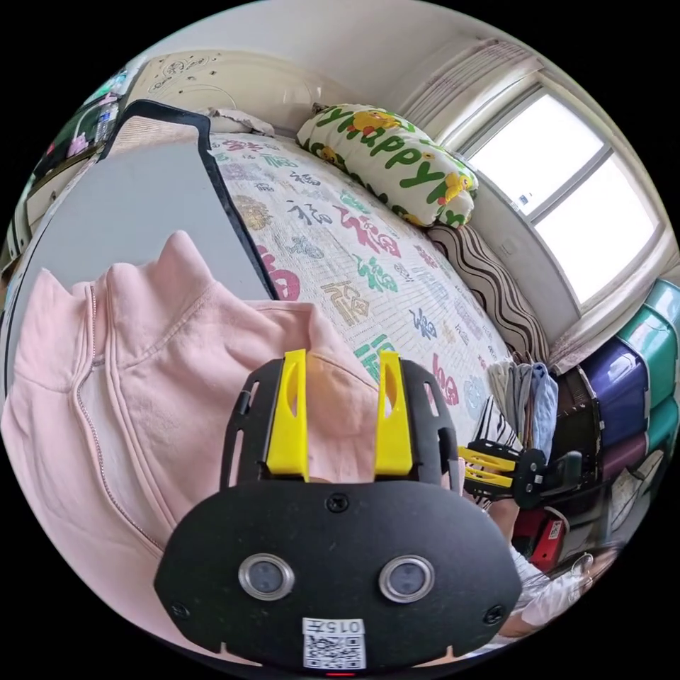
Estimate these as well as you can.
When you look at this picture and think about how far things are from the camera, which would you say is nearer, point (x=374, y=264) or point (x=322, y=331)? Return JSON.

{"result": "point (x=322, y=331)"}

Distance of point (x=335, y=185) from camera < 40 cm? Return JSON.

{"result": false}

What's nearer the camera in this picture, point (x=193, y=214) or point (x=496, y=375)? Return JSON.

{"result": "point (x=193, y=214)"}

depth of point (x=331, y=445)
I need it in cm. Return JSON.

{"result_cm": 18.1}

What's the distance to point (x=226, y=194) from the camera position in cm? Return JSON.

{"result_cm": 32.1}

